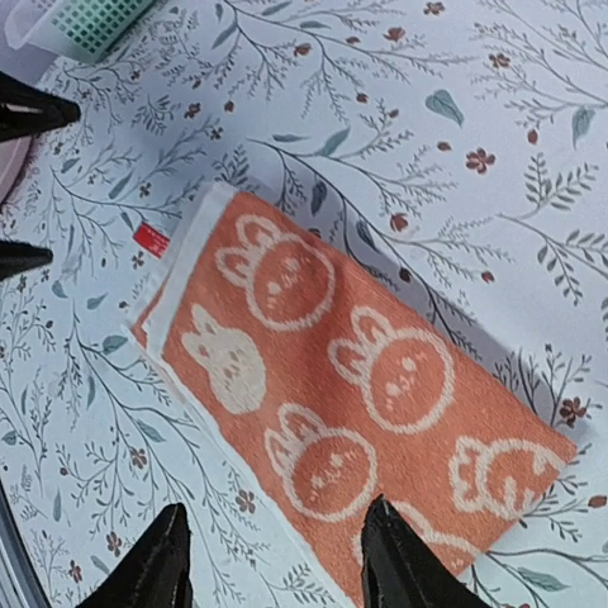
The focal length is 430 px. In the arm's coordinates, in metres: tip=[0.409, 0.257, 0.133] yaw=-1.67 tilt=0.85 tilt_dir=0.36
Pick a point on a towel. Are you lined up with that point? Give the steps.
Towel: pixel (340, 402)
Going straight down, the gripper lands at: (380, 472)
Error right in the image ≈ -0.019 m
Error up in the image ≈ 0.035 m
Image right, in the arm's axes = (cos(yaw), sin(yaw)) = (cos(-1.67), sin(-1.67)) = (-0.099, -0.995)
Image up, in the arm's axes = (-sin(yaw), cos(yaw)) = (0.995, -0.099)
Move = error right * image right + error up * image up = -0.019 * (-0.099, -0.995) + 0.035 * (0.995, -0.099) = (0.037, 0.015) m
New position = tip + move = (0.409, 0.257) + (0.037, 0.015) = (0.446, 0.272) m
Length of the move = sqrt(0.037^2 + 0.015^2) = 0.040 m
Lined up (within 0.02 m)? 0.040 >= 0.02, so no
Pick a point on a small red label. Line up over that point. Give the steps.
Small red label: pixel (148, 237)
Going straight down, the gripper lands at: (380, 472)
Error right in the image ≈ -0.146 m
Error up in the image ≈ 0.152 m
Image right, in the arm's axes = (cos(yaw), sin(yaw)) = (cos(-1.67), sin(-1.67)) = (-0.099, -0.995)
Image up, in the arm's axes = (-sin(yaw), cos(yaw)) = (0.995, -0.099)
Move = error right * image right + error up * image up = -0.146 * (-0.099, -0.995) + 0.152 * (0.995, -0.099) = (0.166, 0.130) m
New position = tip + move = (0.409, 0.257) + (0.166, 0.130) = (0.575, 0.387) m
Length of the move = sqrt(0.166^2 + 0.130^2) = 0.211 m
Lined up before the move (within 0.02 m)? 0.211 >= 0.02, so no
